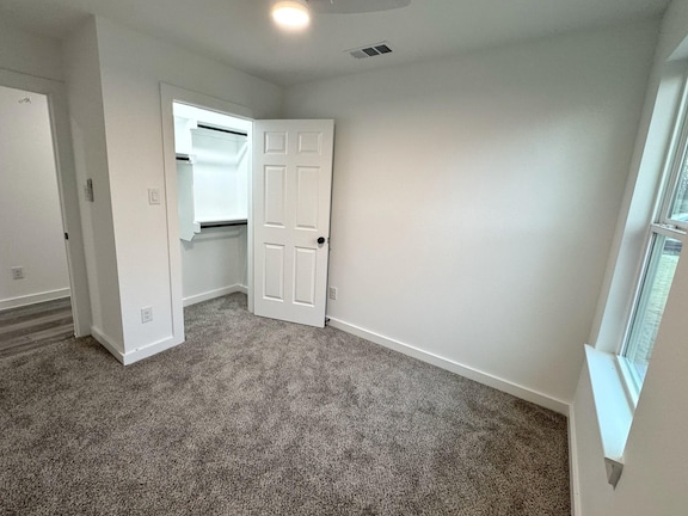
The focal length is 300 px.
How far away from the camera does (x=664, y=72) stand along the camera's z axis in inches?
54.9

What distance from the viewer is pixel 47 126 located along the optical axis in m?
3.12

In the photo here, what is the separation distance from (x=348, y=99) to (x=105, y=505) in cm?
298

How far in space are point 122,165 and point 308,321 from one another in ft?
6.69

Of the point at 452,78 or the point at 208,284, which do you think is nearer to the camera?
the point at 452,78

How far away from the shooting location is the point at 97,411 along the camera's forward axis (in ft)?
6.00

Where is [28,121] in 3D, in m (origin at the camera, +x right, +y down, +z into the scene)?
(-3.21, -1.39, 2.97)

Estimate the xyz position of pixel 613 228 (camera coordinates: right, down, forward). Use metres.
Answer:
(1.56, -0.17, 1.79)

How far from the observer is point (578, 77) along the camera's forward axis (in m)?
1.75

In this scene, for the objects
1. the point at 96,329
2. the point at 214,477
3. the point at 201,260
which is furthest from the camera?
the point at 201,260

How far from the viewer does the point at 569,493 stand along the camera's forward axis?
1.53 metres

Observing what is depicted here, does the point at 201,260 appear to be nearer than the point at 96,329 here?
No

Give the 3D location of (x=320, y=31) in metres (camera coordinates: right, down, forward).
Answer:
(-0.15, -1.42, 1.85)

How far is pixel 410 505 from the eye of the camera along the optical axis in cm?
143

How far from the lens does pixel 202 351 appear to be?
253 centimetres

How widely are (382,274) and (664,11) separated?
221 cm

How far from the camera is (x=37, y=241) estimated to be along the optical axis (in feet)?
10.5

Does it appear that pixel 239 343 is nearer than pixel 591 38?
No

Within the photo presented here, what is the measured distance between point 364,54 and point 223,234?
2542 mm

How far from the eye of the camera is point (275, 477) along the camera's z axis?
4.96 feet

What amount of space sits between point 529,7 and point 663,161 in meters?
1.00

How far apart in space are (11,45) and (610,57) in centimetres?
369

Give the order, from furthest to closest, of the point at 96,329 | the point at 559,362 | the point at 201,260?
the point at 201,260
the point at 96,329
the point at 559,362
